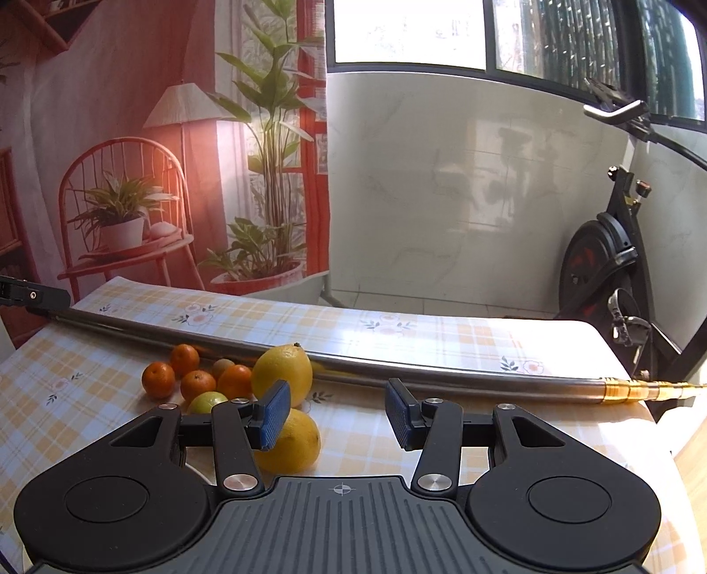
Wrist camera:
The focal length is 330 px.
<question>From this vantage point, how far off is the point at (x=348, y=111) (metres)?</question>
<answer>1.125 m</answer>
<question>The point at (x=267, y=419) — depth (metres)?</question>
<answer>0.099 m</answer>
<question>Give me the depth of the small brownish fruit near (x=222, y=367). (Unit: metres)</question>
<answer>0.326 m</answer>
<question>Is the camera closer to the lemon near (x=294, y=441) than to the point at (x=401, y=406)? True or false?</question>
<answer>False</answer>
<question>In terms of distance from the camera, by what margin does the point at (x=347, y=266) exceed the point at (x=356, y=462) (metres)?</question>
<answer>1.197 m</answer>
